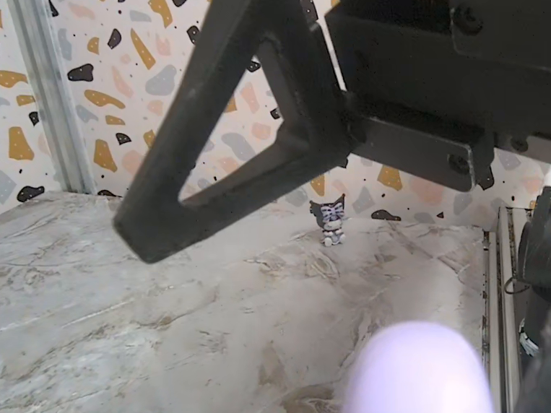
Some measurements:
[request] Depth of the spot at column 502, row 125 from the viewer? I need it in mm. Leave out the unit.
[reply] 129
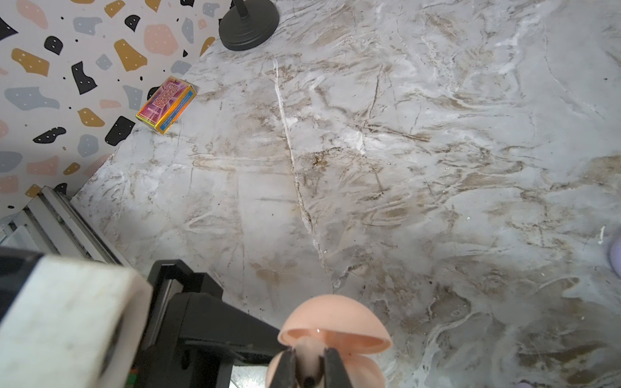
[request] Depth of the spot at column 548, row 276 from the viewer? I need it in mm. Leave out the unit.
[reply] 254
